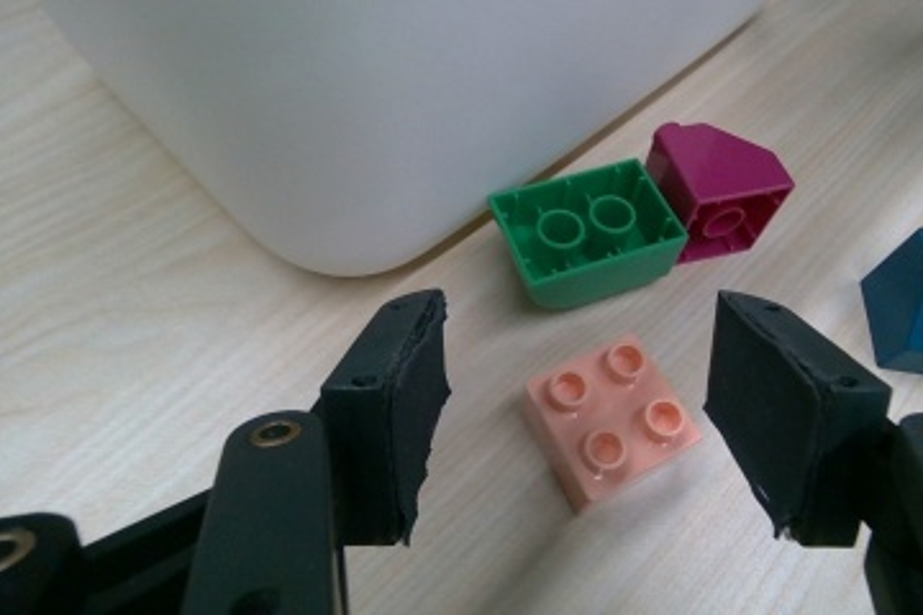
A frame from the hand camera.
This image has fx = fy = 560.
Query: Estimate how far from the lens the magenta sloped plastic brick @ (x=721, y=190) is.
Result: ~6.0 inches
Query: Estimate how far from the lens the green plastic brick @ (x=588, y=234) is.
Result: ~6.2 inches
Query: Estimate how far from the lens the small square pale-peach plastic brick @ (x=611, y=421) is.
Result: ~5.1 inches
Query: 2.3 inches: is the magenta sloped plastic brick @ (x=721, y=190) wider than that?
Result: nope
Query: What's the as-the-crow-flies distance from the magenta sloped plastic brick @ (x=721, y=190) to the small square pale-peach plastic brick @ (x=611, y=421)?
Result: ~2.8 inches
